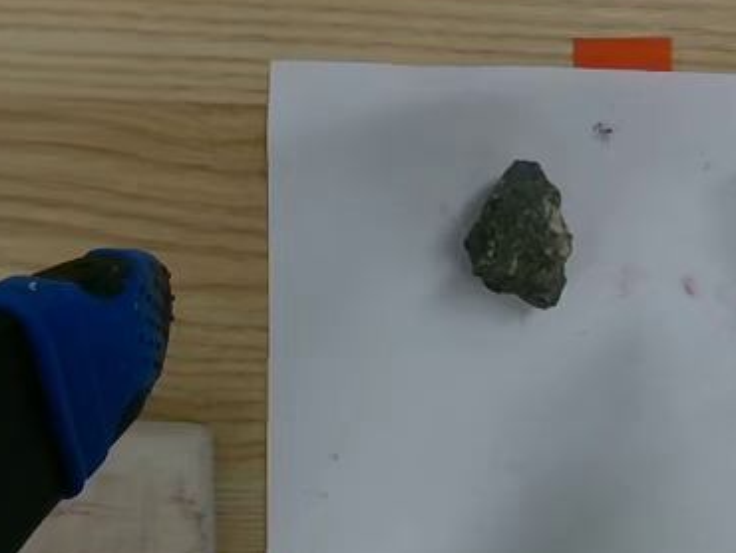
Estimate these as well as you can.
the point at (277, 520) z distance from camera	18 cm
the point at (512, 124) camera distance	16 cm
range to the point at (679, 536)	18 cm
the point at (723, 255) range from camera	16 cm
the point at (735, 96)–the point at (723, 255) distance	3 cm
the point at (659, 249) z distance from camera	16 cm
